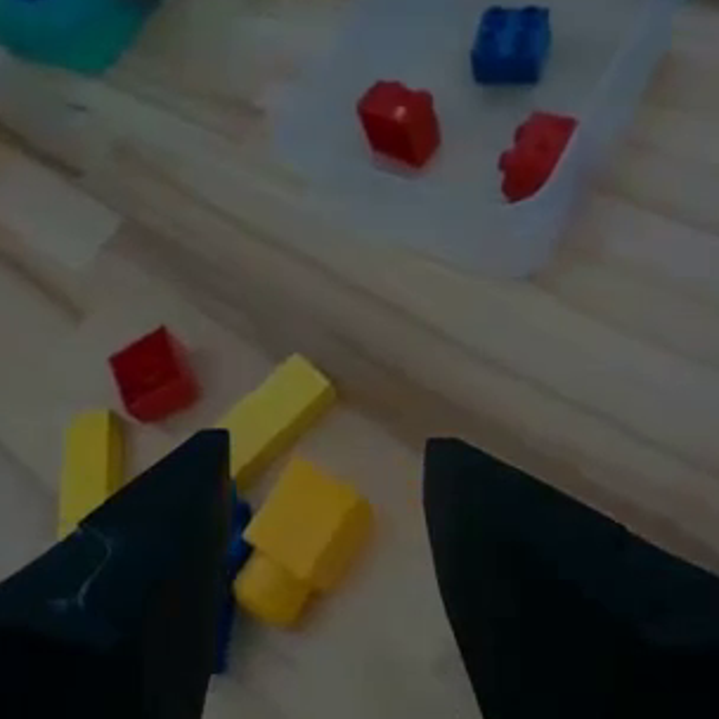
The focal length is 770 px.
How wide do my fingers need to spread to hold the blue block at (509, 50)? 3.6 cm
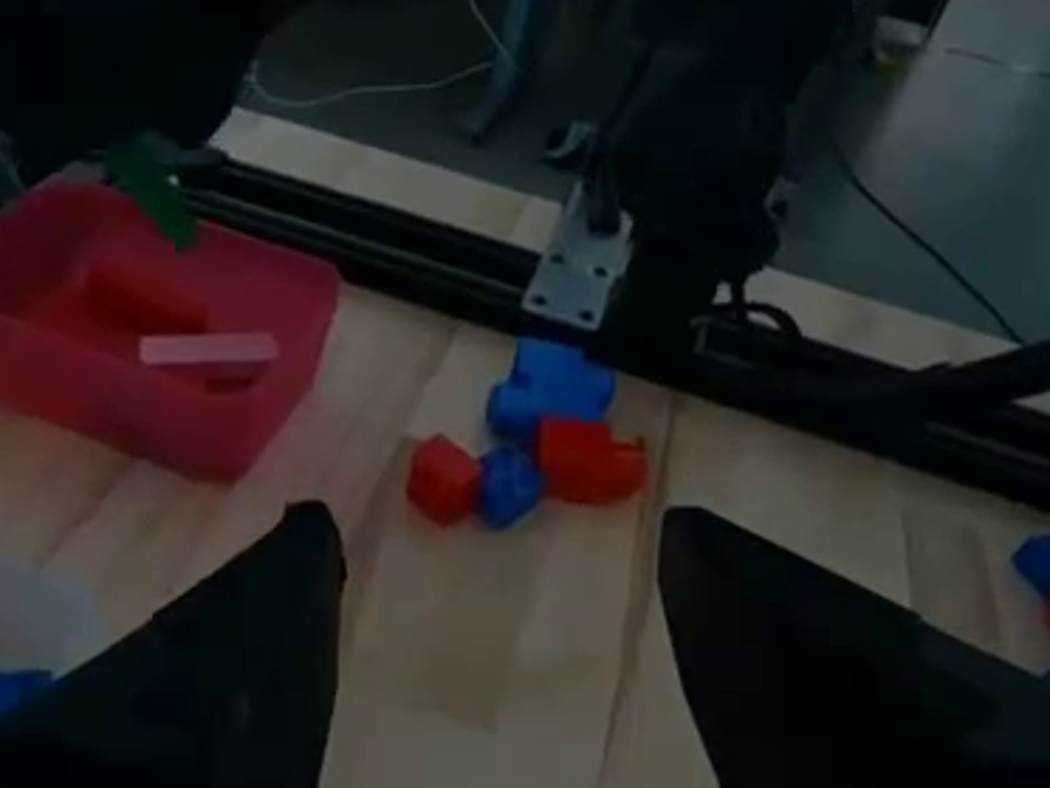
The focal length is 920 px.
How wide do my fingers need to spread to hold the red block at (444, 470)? 3.9 cm
